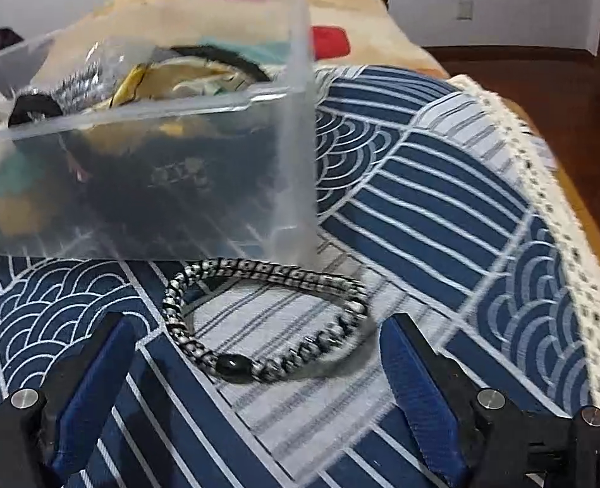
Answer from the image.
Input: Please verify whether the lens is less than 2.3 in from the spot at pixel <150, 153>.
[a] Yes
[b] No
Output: [b] No
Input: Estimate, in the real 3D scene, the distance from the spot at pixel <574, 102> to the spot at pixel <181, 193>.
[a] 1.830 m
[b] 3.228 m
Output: [a] 1.830 m
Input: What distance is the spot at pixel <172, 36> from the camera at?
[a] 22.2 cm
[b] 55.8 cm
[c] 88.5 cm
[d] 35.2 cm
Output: [a] 22.2 cm
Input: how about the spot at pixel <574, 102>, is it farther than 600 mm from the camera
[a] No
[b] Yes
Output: [b] Yes
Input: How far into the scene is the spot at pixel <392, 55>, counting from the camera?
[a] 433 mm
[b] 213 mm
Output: [a] 433 mm
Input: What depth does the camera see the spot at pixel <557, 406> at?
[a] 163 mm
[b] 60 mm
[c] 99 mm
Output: [c] 99 mm
